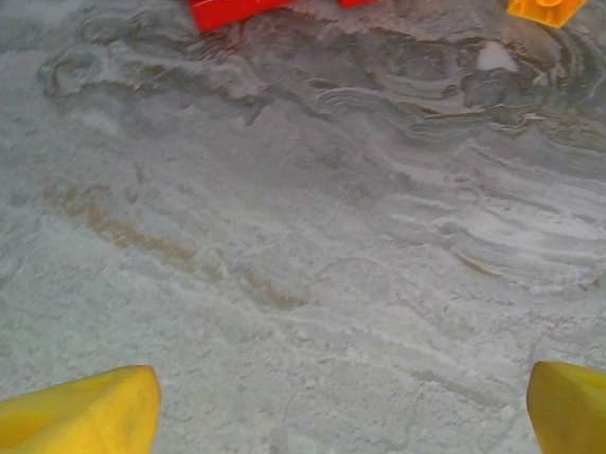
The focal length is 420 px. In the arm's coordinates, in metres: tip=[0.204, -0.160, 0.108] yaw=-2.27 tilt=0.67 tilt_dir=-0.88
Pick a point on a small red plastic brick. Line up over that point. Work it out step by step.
Small red plastic brick: pixel (220, 1)
Where the gripper would land: (311, 354)
Offset right in the picture: about -0.045 m
Offset up in the picture: about 0.154 m
Picture right, in the arm's axes = (cos(yaw), sin(yaw)) = (cos(-2.27), sin(-2.27)) = (-0.644, -0.765)
Picture up, in the arm's axes = (-sin(yaw), cos(yaw)) = (0.765, -0.644)
Move = offset right * picture right + offset up * picture up = -0.045 * (-0.644, -0.765) + 0.154 * (0.765, -0.644) = (0.147, -0.065) m
Goal = tip + move = (0.204, -0.160) + (0.147, -0.065) = (0.351, -0.225) m
Distance to move = sqrt(0.147^2 + (-0.065)^2) = 0.161 m
Lined up to begin with (within 0.02 m)? 0.161 >= 0.02, so no
